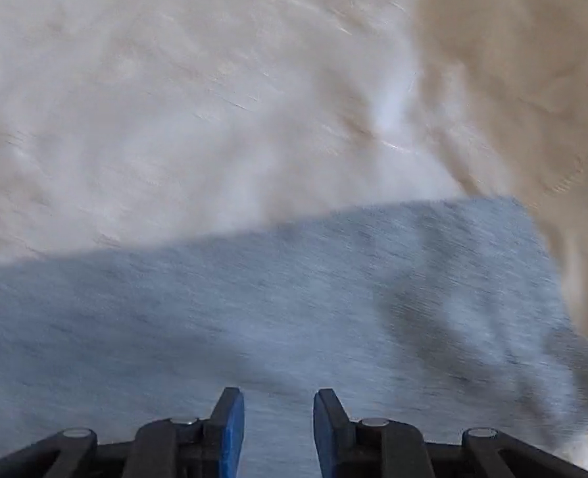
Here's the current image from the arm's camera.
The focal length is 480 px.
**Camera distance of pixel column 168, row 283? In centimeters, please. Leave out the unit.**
20.5

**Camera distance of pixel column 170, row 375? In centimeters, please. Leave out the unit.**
18.2

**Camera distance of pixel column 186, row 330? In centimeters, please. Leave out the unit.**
19.4

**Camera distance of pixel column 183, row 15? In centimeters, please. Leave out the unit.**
34.3

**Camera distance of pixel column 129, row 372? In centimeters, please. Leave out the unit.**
18.1

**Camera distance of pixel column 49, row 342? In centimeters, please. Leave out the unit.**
18.3

